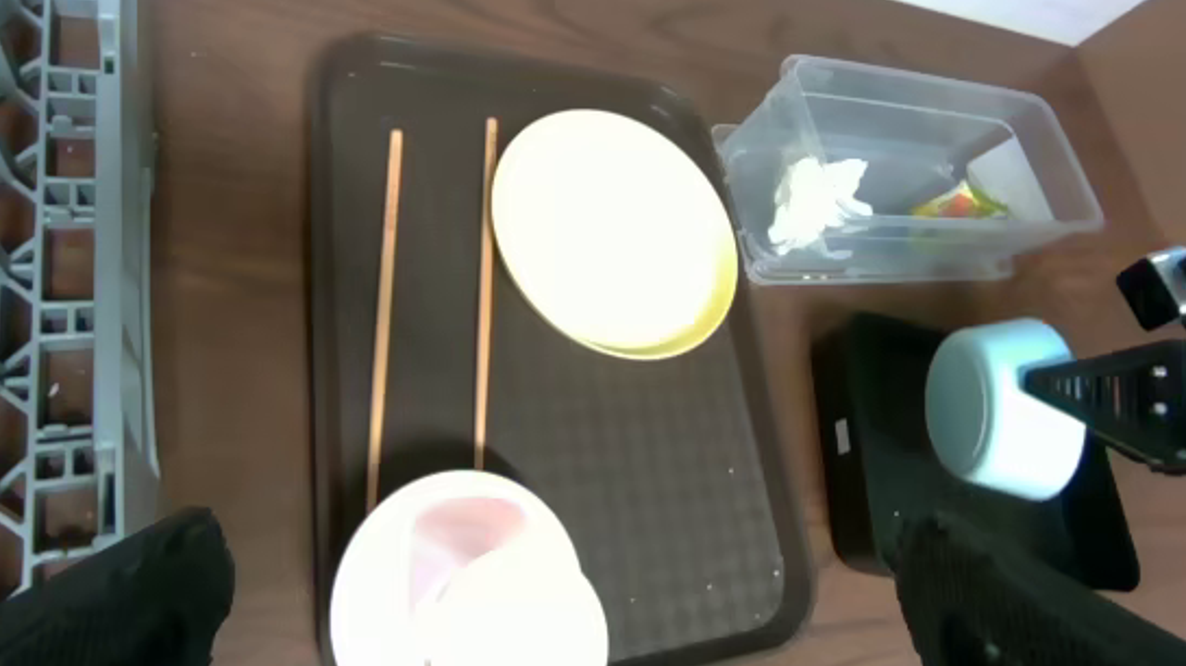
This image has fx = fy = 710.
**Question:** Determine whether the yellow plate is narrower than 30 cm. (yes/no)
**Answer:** Yes.

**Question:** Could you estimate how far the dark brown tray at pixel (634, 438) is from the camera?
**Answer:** 44.4 cm.

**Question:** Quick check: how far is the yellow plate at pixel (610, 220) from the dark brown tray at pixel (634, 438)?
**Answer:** 15.1 cm.

